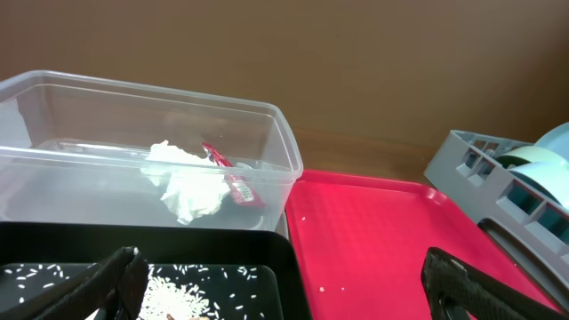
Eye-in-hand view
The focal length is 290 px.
Please say distance from gripper finger tip until the white tissue.
Answer: 19.8 cm.
